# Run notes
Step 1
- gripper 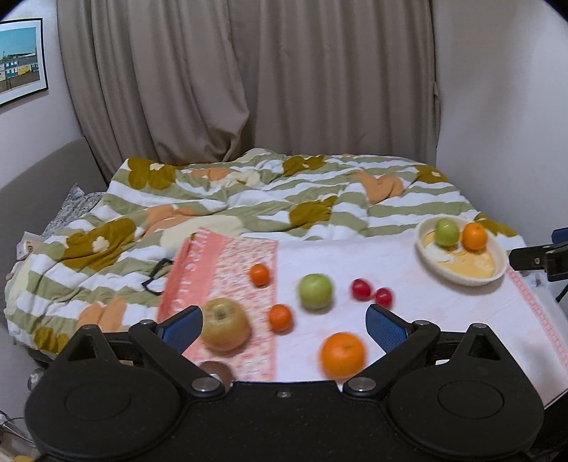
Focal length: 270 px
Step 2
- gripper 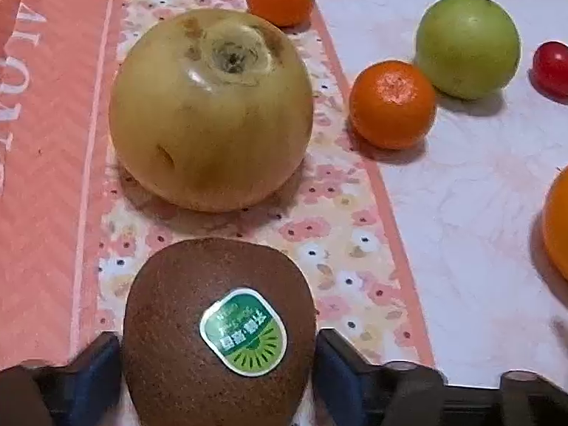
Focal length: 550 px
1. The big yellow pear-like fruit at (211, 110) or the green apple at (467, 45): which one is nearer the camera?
the big yellow pear-like fruit
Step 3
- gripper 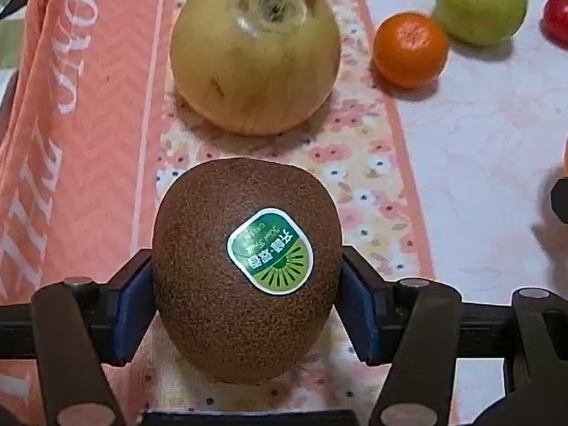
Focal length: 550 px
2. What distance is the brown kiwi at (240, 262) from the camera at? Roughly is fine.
123mm
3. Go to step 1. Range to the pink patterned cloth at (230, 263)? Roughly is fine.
475mm
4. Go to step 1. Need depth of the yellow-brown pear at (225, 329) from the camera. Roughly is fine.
309mm
